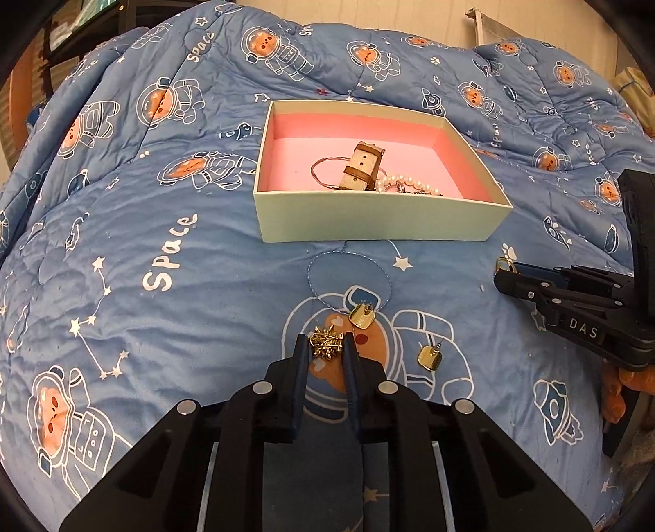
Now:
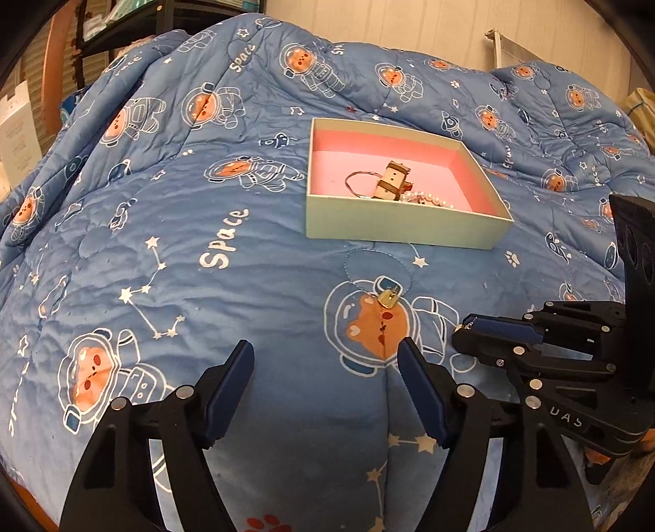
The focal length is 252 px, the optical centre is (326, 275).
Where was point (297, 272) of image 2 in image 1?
[248, 290]
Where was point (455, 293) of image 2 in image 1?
[446, 301]
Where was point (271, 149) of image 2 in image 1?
[232, 141]
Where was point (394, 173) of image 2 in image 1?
[364, 156]
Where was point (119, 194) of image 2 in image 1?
[75, 209]
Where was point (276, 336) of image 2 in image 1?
[222, 376]
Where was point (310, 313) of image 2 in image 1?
[262, 344]
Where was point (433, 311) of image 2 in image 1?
[419, 328]
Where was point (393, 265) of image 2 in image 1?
[369, 270]
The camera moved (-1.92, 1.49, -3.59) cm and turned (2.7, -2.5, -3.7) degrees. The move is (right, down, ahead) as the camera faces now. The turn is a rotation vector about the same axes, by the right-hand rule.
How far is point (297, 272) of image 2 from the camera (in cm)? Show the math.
In image 1: (248, 290)
Lens distortion: small
With the camera's turn undone = (248, 290) rotated by (-2.7, 2.5, 3.7) degrees = (258, 297)
Parallax in x = 258 - 297 = -39 px
Pixels from centre = 258 - 326 = -68 px
Depth = (focal length · move right - pixels from centre · move ahead) / parallax = (252 · (-1.92) - (-68) · (-3.59)) / (-39) = (-483.84 - 244.12) / (-39) = -727.96 / (-39) = 18.7 cm
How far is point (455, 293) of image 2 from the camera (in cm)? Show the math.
In image 1: (446, 301)
Lens distortion: too large to triangulate
Depth ≈ 18.2 cm
